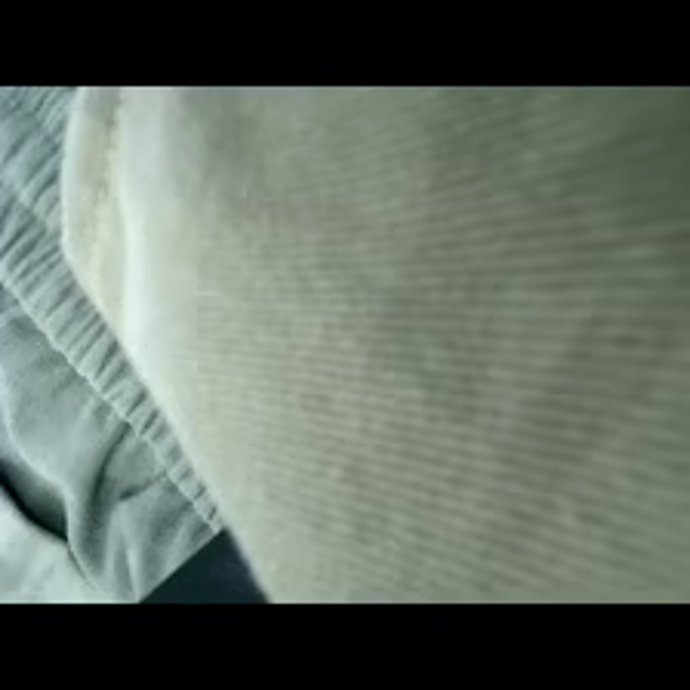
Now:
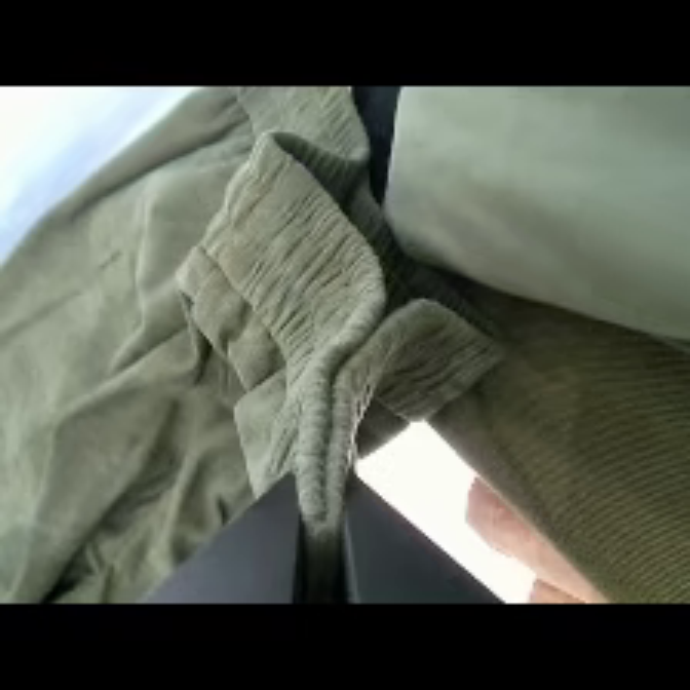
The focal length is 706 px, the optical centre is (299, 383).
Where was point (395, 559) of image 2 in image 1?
on the gripper
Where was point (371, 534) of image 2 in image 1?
on the gripper
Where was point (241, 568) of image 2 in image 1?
on the gripper
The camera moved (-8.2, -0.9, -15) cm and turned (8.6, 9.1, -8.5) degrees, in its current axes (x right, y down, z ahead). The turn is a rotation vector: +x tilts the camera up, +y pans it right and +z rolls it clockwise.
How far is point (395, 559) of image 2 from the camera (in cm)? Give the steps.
In image 1: it moves with the camera, so can't triangulate
Depth by eye ≈ 11.6 cm
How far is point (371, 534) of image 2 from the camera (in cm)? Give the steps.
In image 1: it moves with the camera, so can't triangulate
Depth by eye ≈ 12.5 cm
